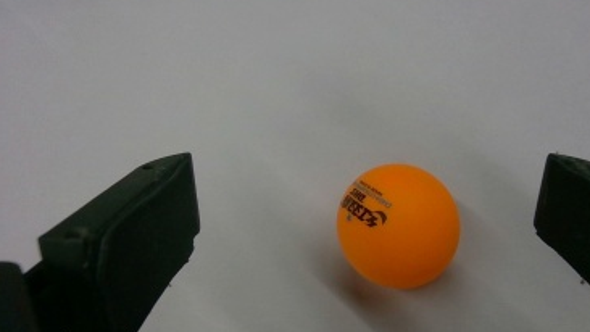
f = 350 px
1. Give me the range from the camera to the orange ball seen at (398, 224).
Roughly 9.8 cm
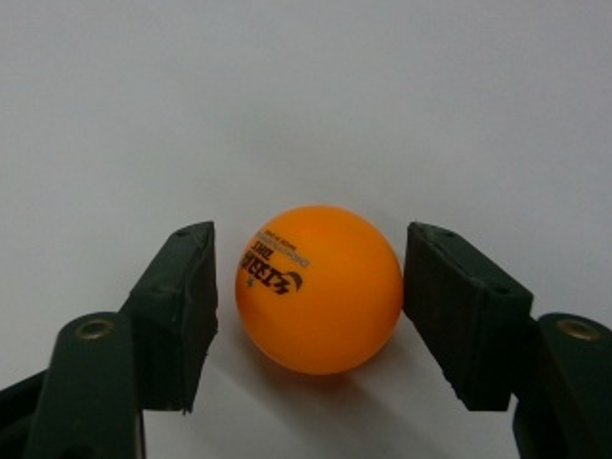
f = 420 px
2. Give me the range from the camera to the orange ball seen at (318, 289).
Roughly 7.9 cm
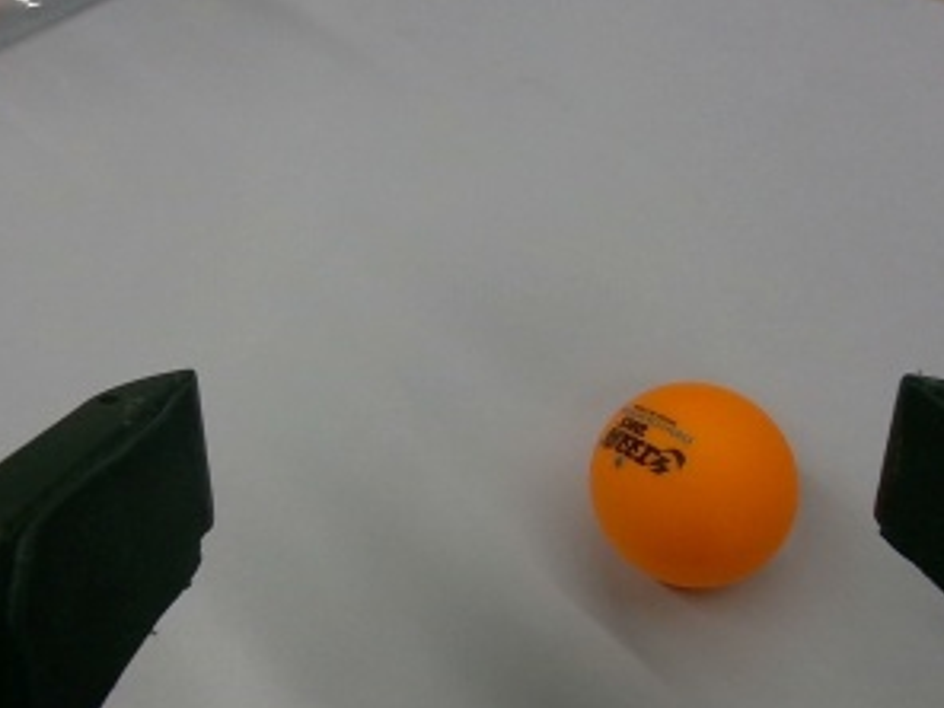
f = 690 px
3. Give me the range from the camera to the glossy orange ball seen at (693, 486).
Roughly 12.0 cm
